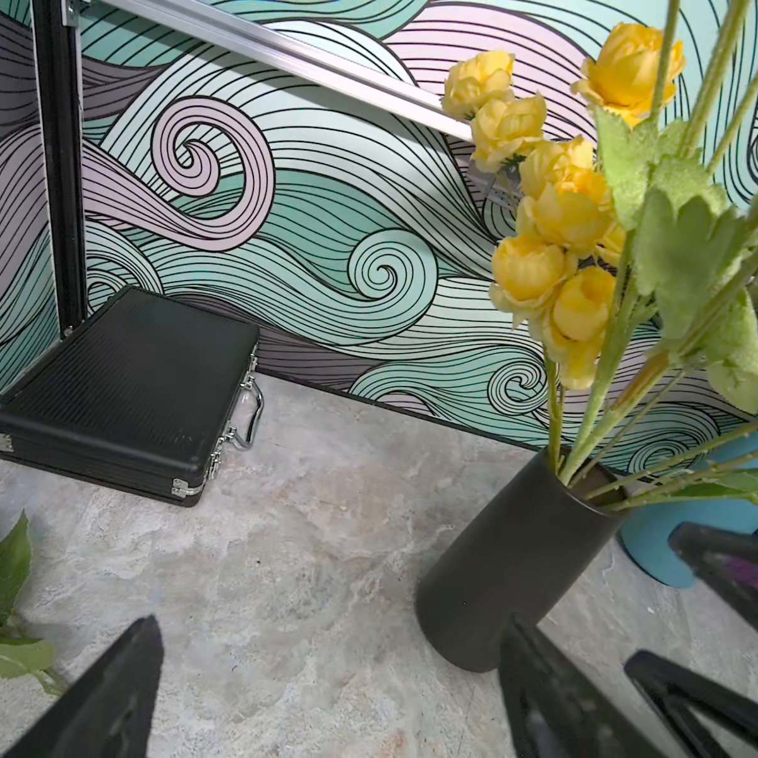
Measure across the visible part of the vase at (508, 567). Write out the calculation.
Actual size ≈ 21.8 cm
Edge pixels: (434, 648), (601, 467)
Apparent size = √((601 - 434)² + (648 - 467)²) = 246 px
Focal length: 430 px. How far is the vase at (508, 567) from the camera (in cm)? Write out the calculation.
Depth = focal length × actual size / apparent size = 430 × 21.8 / 246 = 38.1 cm
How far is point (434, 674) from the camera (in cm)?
39.1
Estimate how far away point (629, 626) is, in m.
0.486
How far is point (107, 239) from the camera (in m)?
0.616
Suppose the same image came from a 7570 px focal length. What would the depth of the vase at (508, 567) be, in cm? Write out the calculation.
Depth = focal length × actual size / apparent size = 7570 × 21.8 / 246 = 670.8 cm
